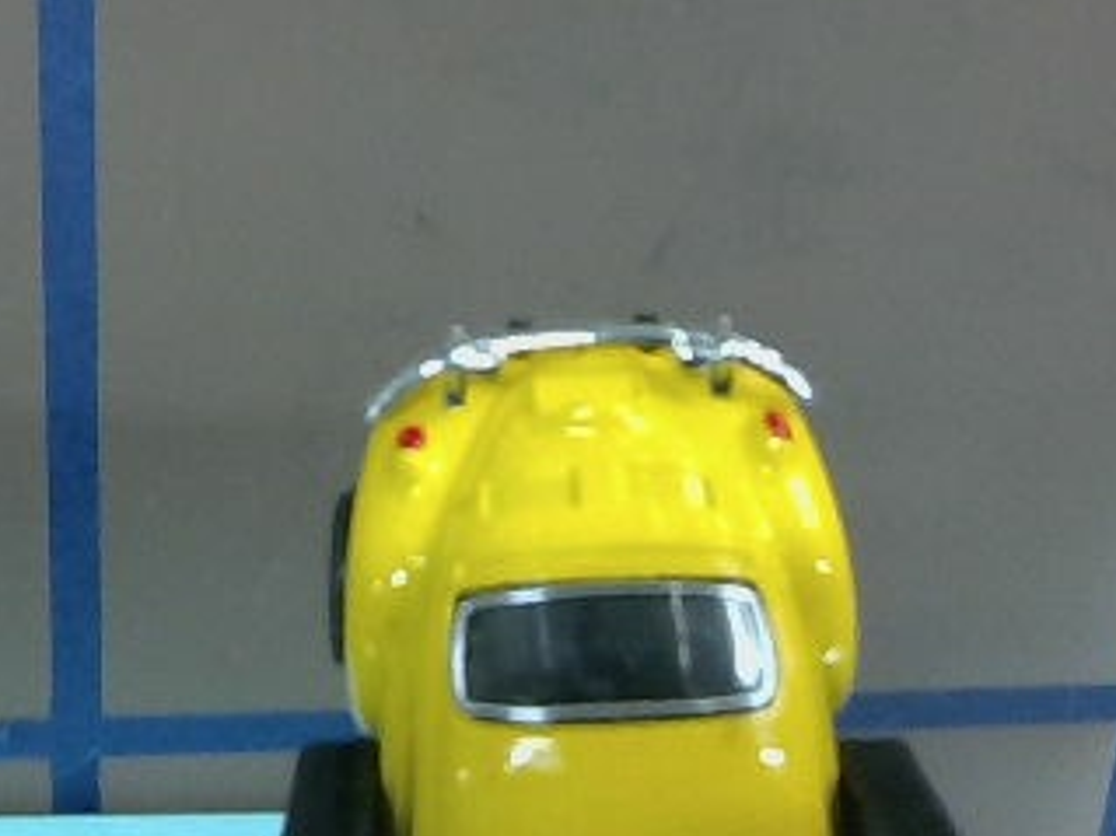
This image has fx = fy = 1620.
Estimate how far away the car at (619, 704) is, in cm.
14.3
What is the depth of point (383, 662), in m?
0.143
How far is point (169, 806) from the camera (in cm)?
34.5
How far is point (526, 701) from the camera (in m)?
0.131
